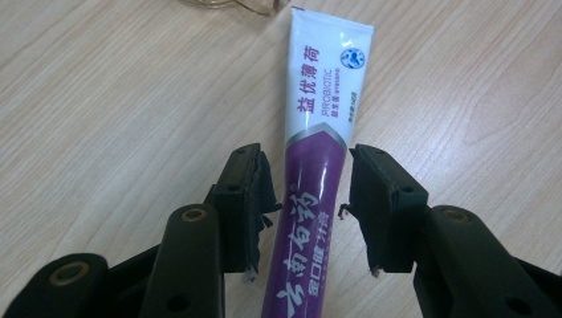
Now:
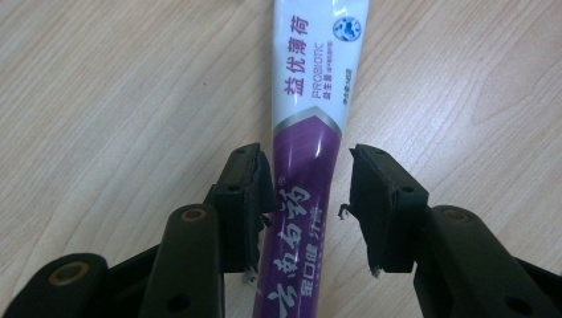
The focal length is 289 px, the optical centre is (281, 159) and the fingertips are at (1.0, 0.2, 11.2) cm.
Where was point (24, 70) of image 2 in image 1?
[66, 85]
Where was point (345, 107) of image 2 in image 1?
[350, 125]
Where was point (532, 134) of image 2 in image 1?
[519, 156]
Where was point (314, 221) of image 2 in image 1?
[322, 225]
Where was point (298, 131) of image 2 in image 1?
[309, 144]
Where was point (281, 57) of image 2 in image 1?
[295, 80]
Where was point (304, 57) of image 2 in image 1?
[315, 81]
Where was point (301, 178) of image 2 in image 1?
[310, 185]
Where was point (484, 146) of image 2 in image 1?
[476, 165]
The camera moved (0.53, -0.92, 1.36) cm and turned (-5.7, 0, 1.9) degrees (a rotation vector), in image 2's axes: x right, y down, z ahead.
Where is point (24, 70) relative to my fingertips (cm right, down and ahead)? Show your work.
Match in image 1: (66, 85)
Lens distortion: small
With the camera's turn undone = (66, 85) rotated by (5.7, 0, -1.9) degrees = (57, 61)
Disparity in x = 57 - 24 = 33 px
Pixels from centre = 57 - 281 = -224 px
Depth = (focal length * move right - pixels from centre * move ahead) / disparity = (289 * 0.53 - (-224) * 1.36) / 33 = (153.17 - (-304.64)) / 33 = 457.81 / 33 = 13.9 cm
Right of the camera = (x - centre x) * depth / focal length = (24 - 281) * 13.9 / 289 = -12.4 cm
Down from the camera = (y - centre y) * depth / focal length = (70 - 159) * 13.9 / 289 = -4.3 cm
From the fingertips = (right, down, depth) - fingertips = (-12.4, -4.3, 13.9) - (1.0, 0.2, 11.2) = (-13.4, -4.5, 2.7) cm
Between the fingers? no
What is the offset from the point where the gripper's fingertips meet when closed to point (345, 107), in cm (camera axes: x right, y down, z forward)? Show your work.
Match in image 1: (350, 125)
Lens distortion: small
With the camera's turn undone = (350, 125) rotated by (5.7, 0, -1.9) degrees = (350, 93)
Disparity in y = 93 - 107 = -14 px
Pixels from centre = 93 - 159 = -66 px
Depth = (focal length * move down - pixels from centre * move ahead) / disparity = (289 * (-0.92) - (-66) * 1.36) / (-14) = (-265.88 - (-89.76)) / (-14) = -176.12 / (-14) = 12.6 cm
Right of the camera = (x - centre x) * depth / focal length = (345 - 281) * 12.6 / 289 = 2.8 cm
Down from the camera = (y - centre y) * depth / focal length = (107 - 159) * 12.6 / 289 = -2.3 cm
From the fingertips = (right, down, depth) - fingertips = (2.8, -2.3, 12.6) - (1.0, 0.2, 11.2) = (1.8, -2.5, 1.4) cm
Between the fingers? no
